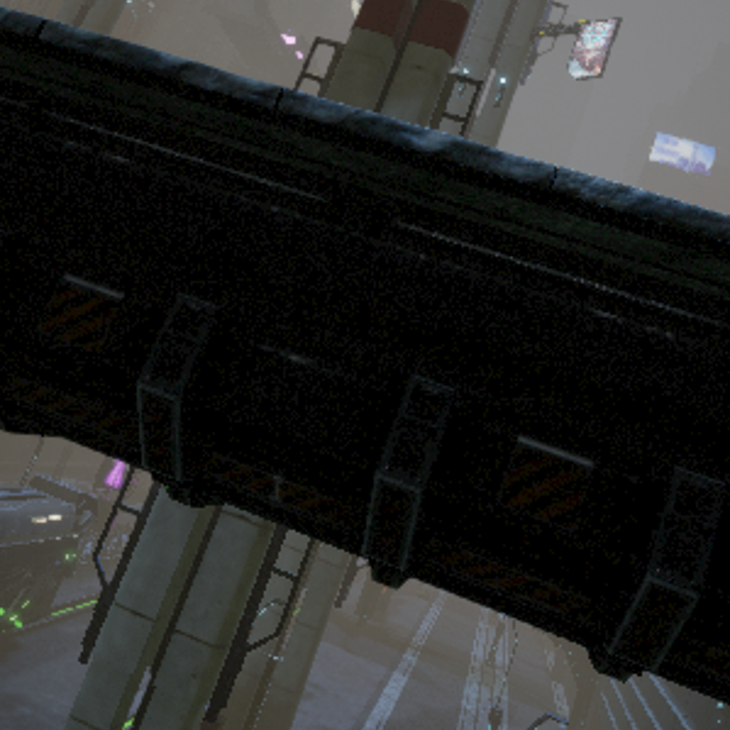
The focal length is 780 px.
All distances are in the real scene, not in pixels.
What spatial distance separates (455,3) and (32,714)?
25.1 m

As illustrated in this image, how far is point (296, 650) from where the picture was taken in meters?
24.7

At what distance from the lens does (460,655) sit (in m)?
48.9

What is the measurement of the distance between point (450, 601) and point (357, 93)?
5499 centimetres

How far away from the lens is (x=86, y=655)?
1485 cm

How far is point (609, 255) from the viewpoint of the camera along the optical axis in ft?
13.0

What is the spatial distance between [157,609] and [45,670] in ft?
63.6

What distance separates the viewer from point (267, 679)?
24546 mm

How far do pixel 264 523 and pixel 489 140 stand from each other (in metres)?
16.3

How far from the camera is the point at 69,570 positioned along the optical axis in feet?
107

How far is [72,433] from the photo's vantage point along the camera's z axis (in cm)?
514

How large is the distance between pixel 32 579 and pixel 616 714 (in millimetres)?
22760

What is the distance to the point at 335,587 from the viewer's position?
24.7 metres

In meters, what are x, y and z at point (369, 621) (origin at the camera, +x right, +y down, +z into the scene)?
(0.64, 14.55, 49.30)

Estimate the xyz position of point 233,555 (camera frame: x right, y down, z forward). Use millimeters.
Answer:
(-2150, 3081, 14280)

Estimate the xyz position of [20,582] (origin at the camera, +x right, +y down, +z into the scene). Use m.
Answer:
(-11.56, 7.04, 29.42)

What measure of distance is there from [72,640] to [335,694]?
1081 centimetres

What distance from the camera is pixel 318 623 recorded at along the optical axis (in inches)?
969
